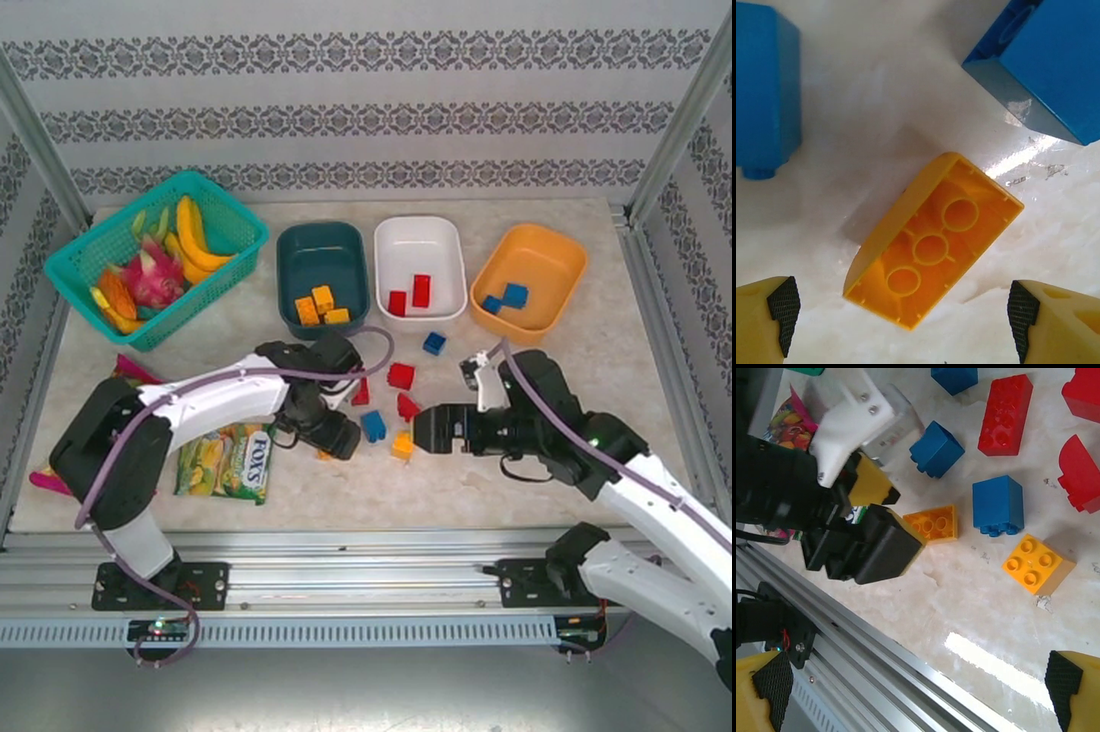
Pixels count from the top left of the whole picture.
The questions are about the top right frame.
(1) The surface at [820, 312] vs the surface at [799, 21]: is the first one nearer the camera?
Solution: no
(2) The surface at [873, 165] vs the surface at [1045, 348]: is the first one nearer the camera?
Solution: no
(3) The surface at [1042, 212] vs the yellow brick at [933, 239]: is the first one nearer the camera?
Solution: no
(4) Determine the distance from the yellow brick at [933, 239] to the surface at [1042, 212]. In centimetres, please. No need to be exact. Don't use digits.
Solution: six centimetres
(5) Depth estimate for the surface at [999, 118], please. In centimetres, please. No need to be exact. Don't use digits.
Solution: twelve centimetres
